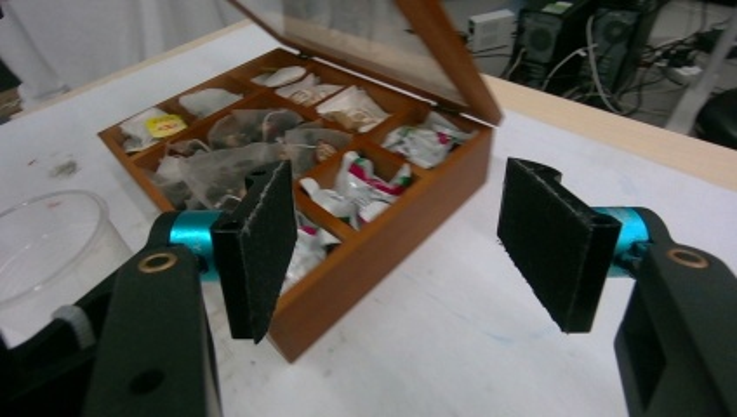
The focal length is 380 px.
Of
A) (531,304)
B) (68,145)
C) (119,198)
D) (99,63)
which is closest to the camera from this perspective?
(531,304)

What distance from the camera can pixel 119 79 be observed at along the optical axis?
516mm

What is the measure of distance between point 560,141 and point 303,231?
240mm

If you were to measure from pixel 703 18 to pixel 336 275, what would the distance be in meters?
2.550

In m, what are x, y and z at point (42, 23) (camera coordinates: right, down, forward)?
(-1.153, -0.653, 1.330)

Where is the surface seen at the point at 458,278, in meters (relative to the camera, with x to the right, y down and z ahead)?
(0.057, 0.045, 0.241)

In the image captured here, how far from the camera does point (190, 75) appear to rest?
1.636 ft

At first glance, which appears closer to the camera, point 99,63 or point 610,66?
point 610,66

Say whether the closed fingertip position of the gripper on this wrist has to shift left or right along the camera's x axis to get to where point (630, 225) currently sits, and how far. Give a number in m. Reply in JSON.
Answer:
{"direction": "right", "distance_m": 0.043}

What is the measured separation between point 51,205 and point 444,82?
23.0cm

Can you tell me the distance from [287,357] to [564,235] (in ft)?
0.567

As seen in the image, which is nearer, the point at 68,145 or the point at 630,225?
the point at 630,225

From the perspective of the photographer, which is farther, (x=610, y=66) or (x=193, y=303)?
(x=610, y=66)

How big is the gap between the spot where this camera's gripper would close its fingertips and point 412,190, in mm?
117

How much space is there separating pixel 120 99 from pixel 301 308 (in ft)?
1.436

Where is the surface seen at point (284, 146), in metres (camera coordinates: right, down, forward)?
(-0.061, -0.044, 0.275)

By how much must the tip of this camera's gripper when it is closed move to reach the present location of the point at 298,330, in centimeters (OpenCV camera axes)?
(-4.6, 5.9, 8.7)

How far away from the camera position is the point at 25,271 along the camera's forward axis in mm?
182

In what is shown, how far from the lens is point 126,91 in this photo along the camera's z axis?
48.7cm

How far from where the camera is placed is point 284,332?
0.191m

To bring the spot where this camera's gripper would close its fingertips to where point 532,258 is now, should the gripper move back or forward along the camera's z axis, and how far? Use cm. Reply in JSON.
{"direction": "back", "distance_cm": 2.5}

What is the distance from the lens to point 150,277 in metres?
0.066

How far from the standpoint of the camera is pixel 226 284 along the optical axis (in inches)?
3.04

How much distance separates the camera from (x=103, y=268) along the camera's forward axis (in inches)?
7.00

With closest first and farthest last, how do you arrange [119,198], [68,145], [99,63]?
1. [119,198]
2. [68,145]
3. [99,63]

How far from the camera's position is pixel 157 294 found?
0.205 feet

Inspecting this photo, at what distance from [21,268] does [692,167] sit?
1.465 ft
